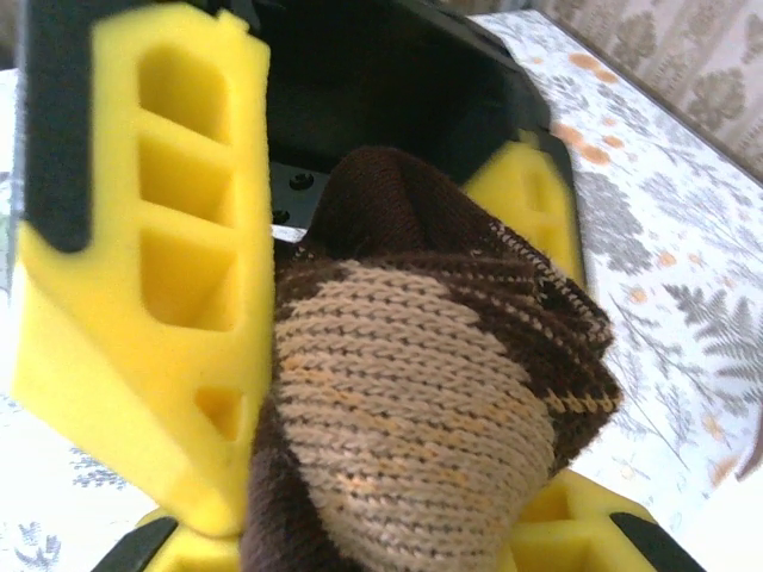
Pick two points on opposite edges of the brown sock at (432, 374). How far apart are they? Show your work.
Physical span ~ 4.2 cm
Endpoints: (274, 355), (618, 397)
Span in pixels = sqrt((618 - 274)**2 + (397 - 355)**2) = 347 px
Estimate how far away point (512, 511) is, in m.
0.05
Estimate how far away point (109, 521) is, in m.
0.25
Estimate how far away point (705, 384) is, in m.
0.33
